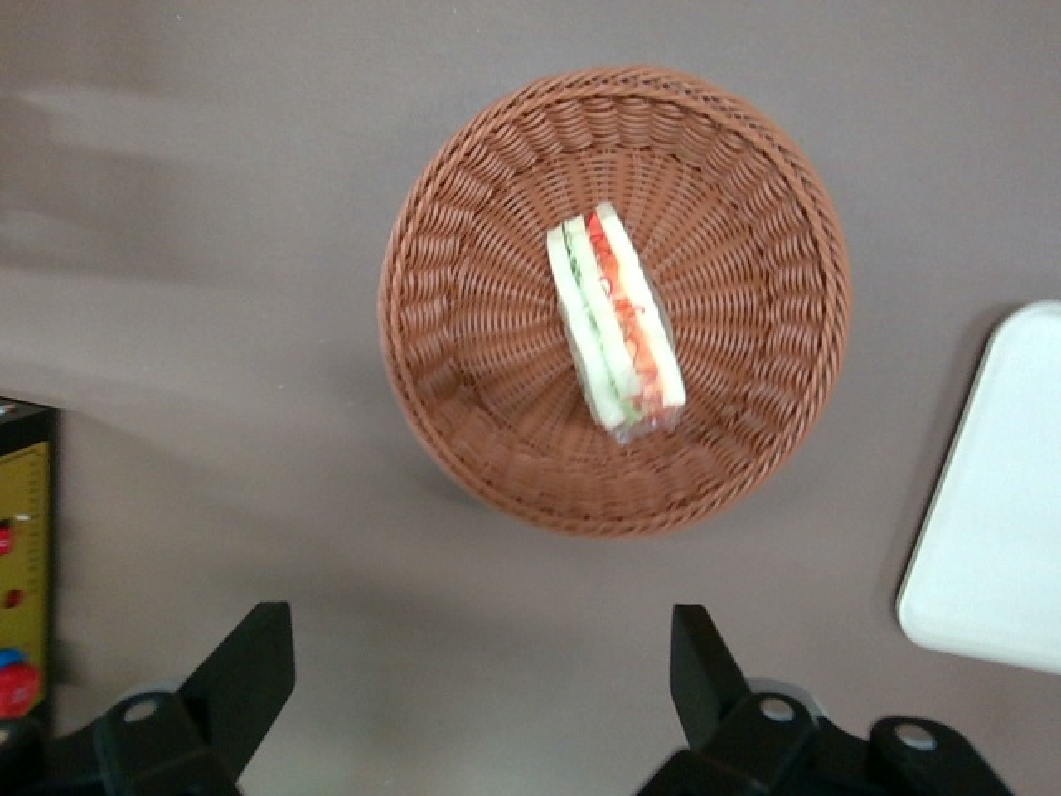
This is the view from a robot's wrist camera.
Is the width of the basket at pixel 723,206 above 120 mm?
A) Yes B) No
A
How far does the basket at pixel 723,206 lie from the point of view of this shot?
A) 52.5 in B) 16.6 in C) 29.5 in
B
